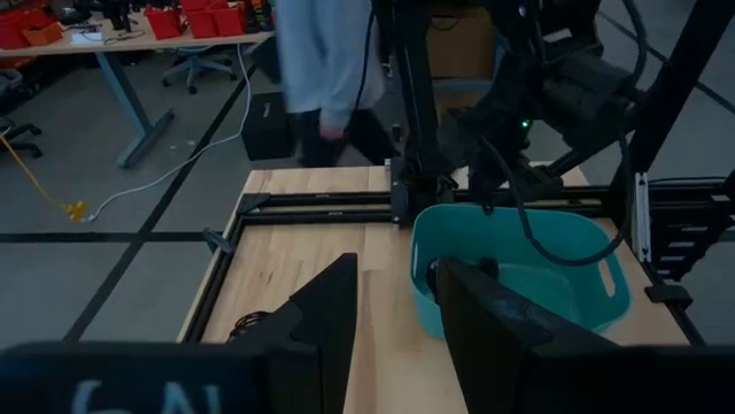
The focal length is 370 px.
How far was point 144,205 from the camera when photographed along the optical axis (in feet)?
7.410

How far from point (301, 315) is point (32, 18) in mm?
3001

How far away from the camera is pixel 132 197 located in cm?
232.7

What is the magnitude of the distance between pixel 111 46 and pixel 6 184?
137.2cm

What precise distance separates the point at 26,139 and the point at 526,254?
3.912 metres

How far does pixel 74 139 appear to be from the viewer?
292.4 centimetres

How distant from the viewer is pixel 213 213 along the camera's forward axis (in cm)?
216.6

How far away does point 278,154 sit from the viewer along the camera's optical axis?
8.398 ft

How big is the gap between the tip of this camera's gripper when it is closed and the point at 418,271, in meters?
0.514

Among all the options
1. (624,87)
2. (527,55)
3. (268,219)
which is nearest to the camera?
(624,87)

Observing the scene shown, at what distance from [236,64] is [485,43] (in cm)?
273.6

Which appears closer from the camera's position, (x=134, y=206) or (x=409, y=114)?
(x=409, y=114)

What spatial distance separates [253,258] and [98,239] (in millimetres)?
1856

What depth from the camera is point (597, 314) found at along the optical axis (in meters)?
0.521

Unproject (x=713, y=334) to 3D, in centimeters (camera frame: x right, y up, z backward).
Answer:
(135.2, -48.5, -144.8)

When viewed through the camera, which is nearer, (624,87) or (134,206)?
(624,87)

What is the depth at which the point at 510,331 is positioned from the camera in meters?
0.065

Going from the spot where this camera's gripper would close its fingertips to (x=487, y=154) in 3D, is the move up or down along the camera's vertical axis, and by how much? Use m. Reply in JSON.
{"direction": "up", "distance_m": 0.085}

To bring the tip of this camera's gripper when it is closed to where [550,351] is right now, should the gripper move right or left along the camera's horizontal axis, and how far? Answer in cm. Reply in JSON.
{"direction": "right", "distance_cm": 1.8}

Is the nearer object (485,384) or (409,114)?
(485,384)

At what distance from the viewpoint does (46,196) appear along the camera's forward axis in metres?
2.389

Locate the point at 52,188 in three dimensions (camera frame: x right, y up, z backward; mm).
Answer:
(-2125, 151, -2458)

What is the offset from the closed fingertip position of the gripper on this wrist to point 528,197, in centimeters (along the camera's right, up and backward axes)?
(16.6, 3.4, -30.1)

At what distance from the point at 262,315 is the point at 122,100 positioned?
2716 mm

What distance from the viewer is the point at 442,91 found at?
2.336 meters

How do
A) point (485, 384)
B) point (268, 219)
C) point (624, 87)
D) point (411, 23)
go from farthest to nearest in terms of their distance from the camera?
point (268, 219) > point (411, 23) > point (624, 87) > point (485, 384)

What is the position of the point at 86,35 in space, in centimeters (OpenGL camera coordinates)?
(-165.4, 102.4, -214.5)
